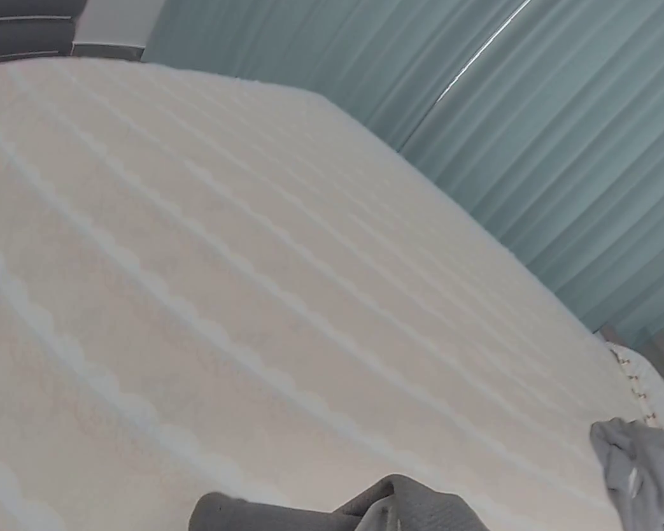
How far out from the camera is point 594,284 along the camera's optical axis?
1.236 m

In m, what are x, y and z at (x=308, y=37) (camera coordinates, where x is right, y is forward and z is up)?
(-0.152, 1.436, 1.048)

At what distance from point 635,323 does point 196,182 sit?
1.863 m

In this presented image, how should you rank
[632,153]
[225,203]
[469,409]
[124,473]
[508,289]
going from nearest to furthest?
1. [124,473]
2. [469,409]
3. [225,203]
4. [508,289]
5. [632,153]

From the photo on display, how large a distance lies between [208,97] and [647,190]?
158.9 centimetres

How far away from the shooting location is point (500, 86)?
117.6 centimetres

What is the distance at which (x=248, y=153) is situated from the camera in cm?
47.4

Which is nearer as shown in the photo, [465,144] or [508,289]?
[508,289]

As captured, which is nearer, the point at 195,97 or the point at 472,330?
the point at 472,330

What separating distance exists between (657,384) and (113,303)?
55.57 inches

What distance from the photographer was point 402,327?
1.131 feet

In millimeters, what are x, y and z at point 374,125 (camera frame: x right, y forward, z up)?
(165, 1452, 629)

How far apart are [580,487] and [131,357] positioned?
0.494m

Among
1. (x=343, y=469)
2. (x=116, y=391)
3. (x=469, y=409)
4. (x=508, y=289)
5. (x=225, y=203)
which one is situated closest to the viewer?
(x=116, y=391)

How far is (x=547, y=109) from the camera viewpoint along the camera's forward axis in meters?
1.122

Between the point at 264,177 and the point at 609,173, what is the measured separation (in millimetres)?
1404

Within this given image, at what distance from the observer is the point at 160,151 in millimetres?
364

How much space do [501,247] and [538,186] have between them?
0.466m

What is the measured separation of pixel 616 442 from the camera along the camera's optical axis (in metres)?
0.360

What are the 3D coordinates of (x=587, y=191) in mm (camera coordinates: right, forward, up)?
(1051, 1142, 371)

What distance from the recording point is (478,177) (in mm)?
1335

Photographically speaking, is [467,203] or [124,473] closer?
[124,473]

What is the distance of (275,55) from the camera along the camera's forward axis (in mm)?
1529
